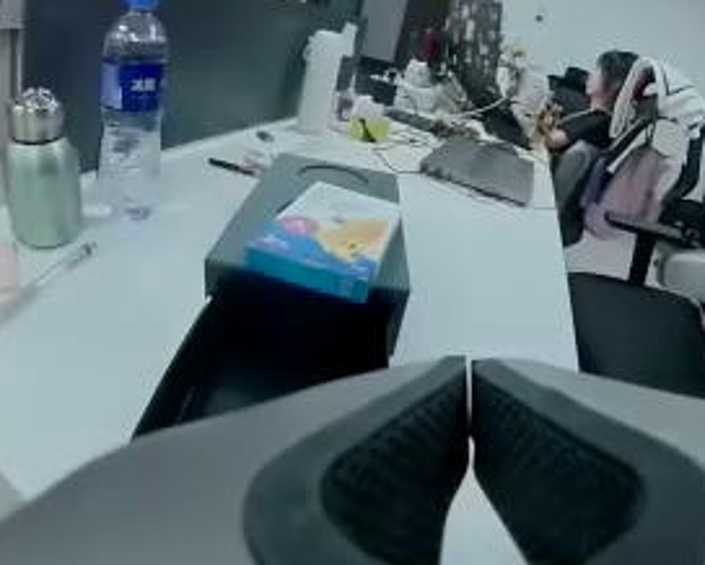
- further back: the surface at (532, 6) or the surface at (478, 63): surface at (532, 6)
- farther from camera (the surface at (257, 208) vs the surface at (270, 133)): surface at (270, 133)
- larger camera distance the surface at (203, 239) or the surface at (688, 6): surface at (688, 6)
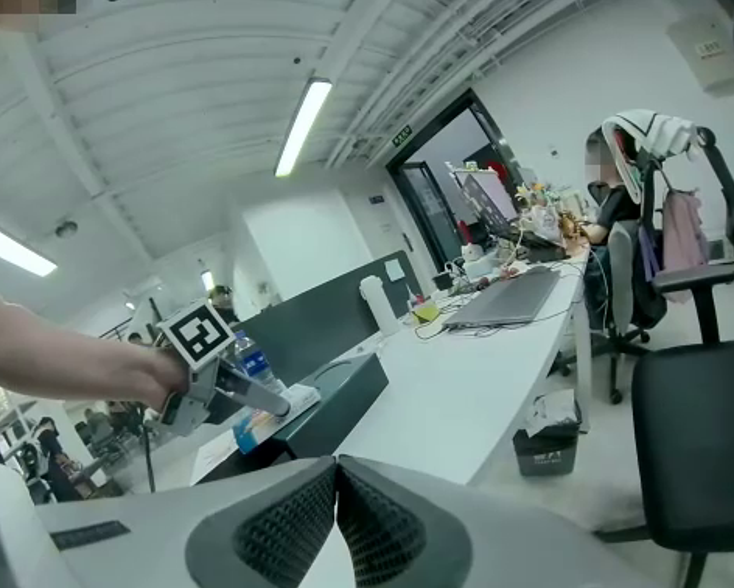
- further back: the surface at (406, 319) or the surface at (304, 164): surface at (304, 164)
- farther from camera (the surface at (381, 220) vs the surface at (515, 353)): surface at (381, 220)
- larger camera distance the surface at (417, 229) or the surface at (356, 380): surface at (417, 229)
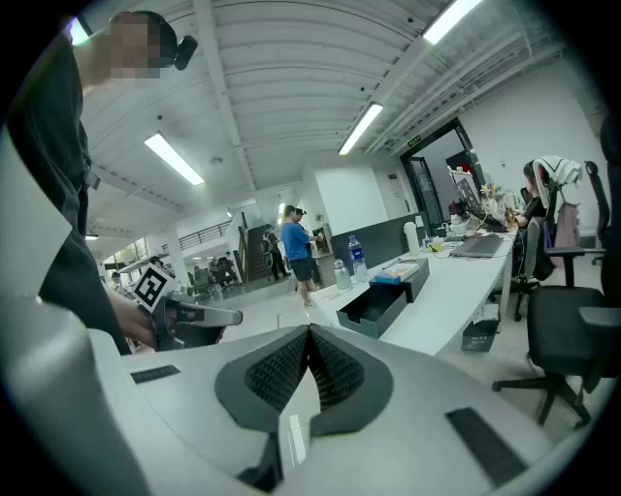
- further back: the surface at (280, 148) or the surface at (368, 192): surface at (368, 192)
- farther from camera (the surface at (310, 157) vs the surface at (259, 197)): surface at (259, 197)
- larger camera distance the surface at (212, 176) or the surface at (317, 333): surface at (212, 176)
